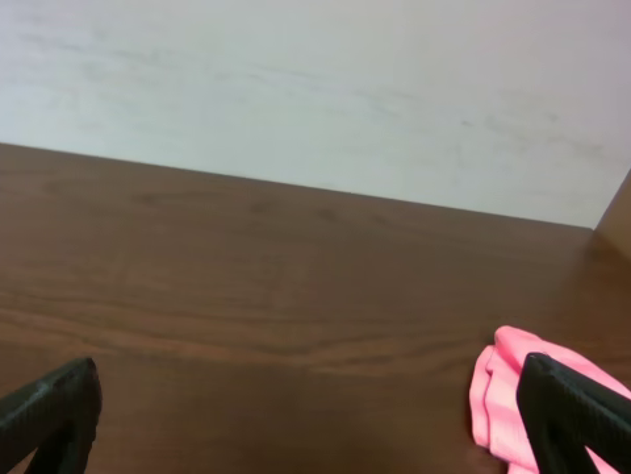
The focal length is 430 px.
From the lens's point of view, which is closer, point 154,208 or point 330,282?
point 330,282

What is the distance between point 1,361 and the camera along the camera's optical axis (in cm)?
27.3

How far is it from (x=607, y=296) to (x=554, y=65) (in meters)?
0.306

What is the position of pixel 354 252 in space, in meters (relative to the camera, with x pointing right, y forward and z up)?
(0.043, 0.478, -0.017)

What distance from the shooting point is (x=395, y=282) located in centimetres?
44.3

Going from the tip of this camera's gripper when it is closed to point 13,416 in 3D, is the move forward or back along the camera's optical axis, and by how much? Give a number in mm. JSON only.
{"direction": "back", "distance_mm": 27}

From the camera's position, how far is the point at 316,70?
0.547 m

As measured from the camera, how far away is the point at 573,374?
8.2 cm

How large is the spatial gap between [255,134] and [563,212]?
495 millimetres

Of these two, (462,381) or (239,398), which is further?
(462,381)

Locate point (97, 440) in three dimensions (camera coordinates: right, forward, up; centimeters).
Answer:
(-12.6, 24.3, -11.8)

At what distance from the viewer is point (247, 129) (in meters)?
0.575

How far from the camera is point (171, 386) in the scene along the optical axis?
0.284 m

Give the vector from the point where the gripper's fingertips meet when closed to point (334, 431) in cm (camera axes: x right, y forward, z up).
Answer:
(1.5, 18.6, -9.3)

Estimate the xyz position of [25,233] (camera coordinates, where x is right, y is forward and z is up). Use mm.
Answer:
(-273, 392, 3)

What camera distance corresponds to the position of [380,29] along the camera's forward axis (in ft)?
1.739

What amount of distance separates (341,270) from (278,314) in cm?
10.0

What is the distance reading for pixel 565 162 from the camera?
0.640 metres

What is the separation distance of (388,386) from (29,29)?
1.841ft

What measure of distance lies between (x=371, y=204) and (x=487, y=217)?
183 mm

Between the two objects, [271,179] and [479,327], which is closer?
[479,327]

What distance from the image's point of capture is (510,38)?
0.549 metres

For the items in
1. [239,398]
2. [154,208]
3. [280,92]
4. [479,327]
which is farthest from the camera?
[280,92]

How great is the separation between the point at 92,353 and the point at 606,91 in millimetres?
694

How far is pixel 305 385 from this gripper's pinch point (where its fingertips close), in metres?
0.224

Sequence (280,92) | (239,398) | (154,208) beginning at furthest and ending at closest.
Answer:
1. (280,92)
2. (154,208)
3. (239,398)

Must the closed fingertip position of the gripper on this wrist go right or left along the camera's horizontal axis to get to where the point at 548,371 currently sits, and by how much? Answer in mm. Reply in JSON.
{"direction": "right", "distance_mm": 49}
